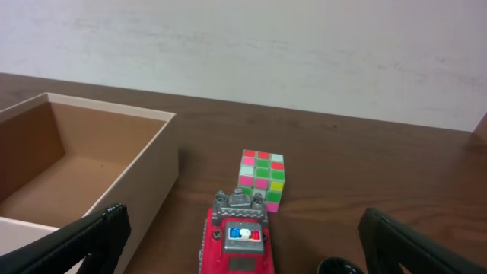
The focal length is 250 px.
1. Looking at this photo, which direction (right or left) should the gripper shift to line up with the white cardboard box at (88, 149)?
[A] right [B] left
B
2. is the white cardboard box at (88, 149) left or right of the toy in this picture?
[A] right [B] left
B
